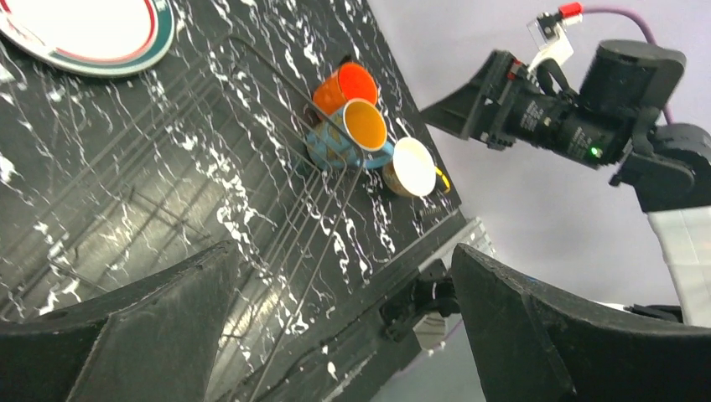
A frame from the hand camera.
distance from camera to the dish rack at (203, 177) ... 0.50 metres
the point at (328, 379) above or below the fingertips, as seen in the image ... below
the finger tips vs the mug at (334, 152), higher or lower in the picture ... lower
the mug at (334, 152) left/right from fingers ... left: 0.02 metres
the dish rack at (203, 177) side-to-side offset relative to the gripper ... left: 0.20 metres
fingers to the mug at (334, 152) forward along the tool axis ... 0.35 metres
